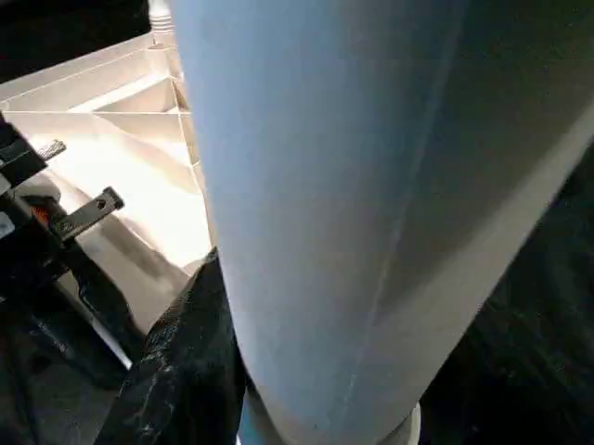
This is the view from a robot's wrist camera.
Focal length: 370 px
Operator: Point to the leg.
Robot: (372, 204)
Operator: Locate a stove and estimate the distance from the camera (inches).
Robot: I don't see any stove in this image.
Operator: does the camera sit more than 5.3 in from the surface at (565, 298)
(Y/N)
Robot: Y.
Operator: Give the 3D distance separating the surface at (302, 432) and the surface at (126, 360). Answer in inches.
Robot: About 7.1 in.
